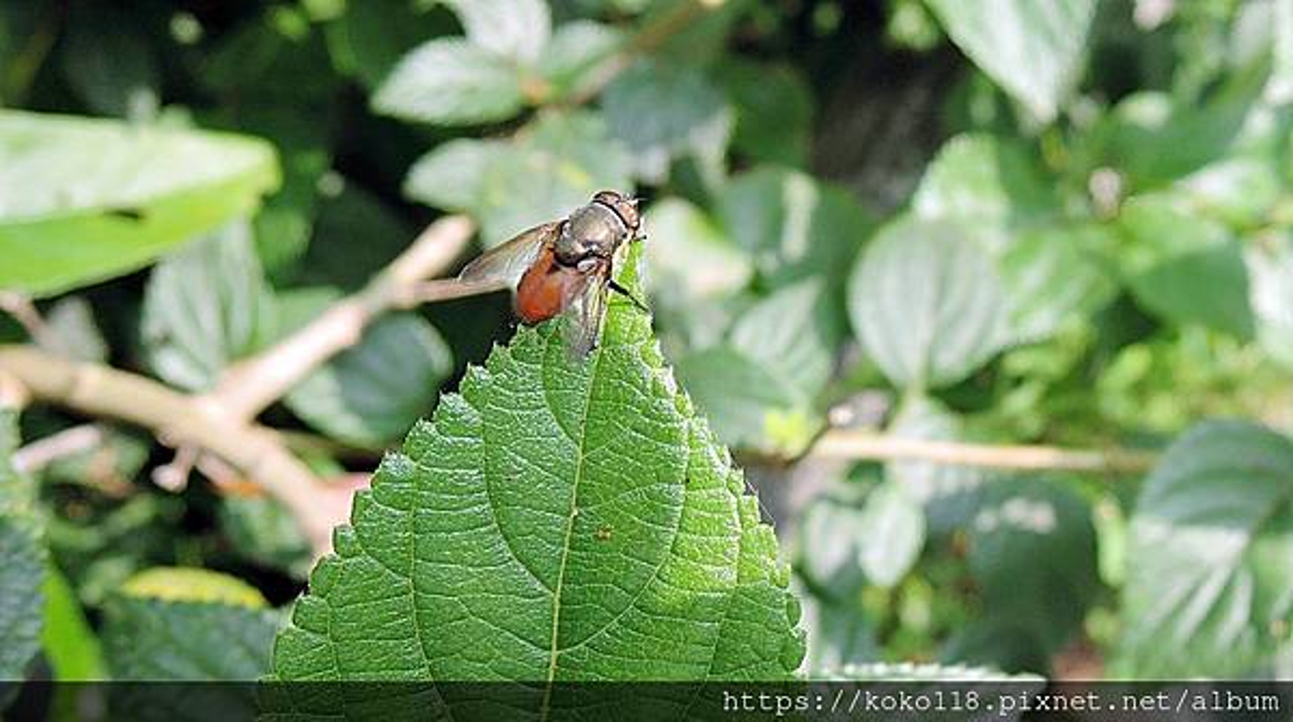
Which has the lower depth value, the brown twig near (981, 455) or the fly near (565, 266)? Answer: The fly
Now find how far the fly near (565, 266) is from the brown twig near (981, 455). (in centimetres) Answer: 9.1 centimetres
